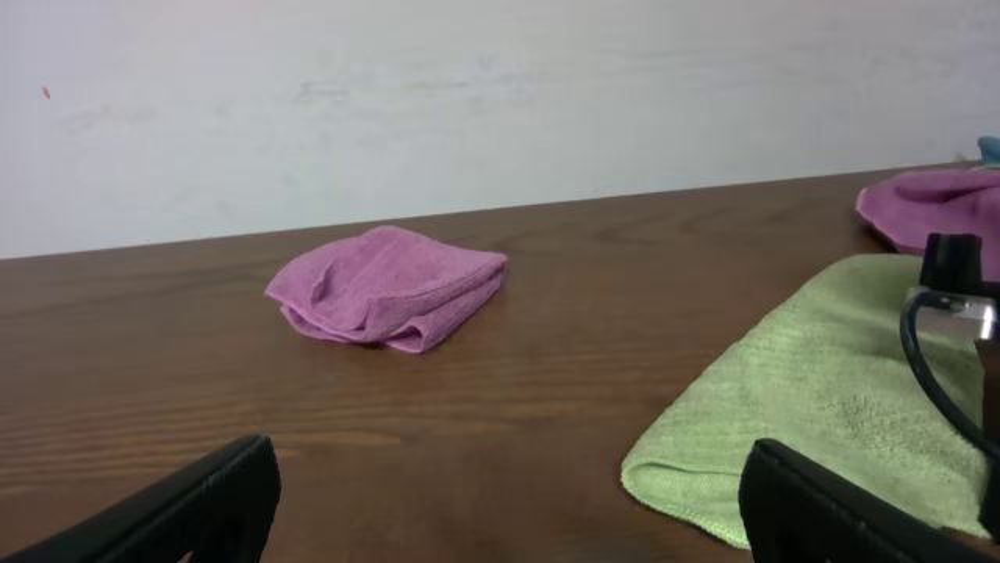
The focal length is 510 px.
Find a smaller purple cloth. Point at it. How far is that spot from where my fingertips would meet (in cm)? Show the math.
Where the fingertips would meet: pixel (498, 462), depth ≈ 9.5 cm
Smaller purple cloth: pixel (349, 286), depth ≈ 44.2 cm
Ahead = object depth - fingertip depth = 44.2 - 9.5 = 34.7 cm
Right of the fingertips ≈ -13.4 cm
Down from the fingertips ≈ -3.0 cm
Straight-line distance = sqrt(ahead^2 + right^2 + down^2) = sqrt(34.7^2 + (-13.4)^2 + (-3.0)^2) = 37.3 cm
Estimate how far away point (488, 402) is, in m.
0.347
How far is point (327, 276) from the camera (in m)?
0.441
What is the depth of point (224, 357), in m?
0.408
